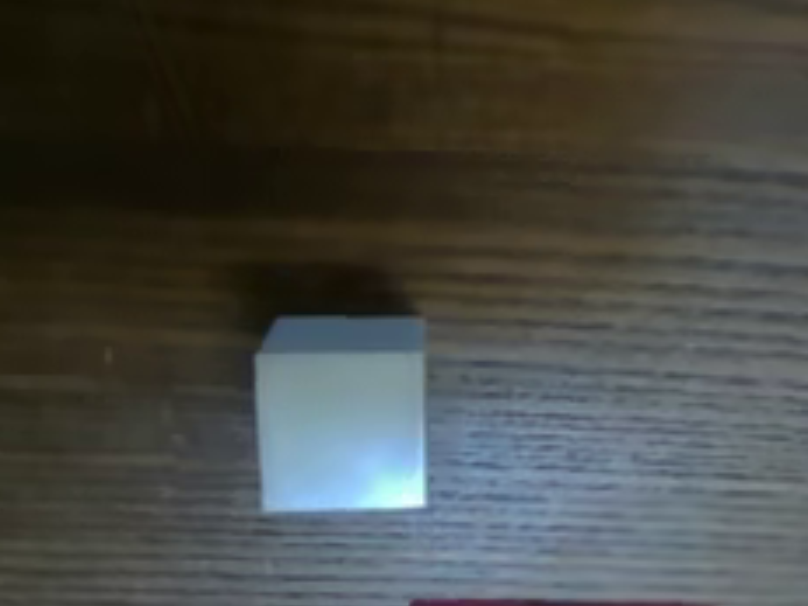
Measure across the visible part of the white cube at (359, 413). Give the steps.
True size ≈ 2.5 cm
Edges: (257, 413), (424, 413)
Size in pixels = 424 - 257 = 167 px
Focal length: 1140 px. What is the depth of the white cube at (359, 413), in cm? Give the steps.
Distance from the camera = focal length * true size / size in pixels = 1140 * 2.5 / 167 = 17.1 cm
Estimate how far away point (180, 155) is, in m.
0.189
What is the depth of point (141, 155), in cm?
18.8
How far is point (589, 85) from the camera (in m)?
0.194
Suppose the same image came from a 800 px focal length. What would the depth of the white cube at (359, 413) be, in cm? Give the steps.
Distance from the camera = focal length * true size / size in pixels = 800 * 2.5 / 167 = 12.0 cm
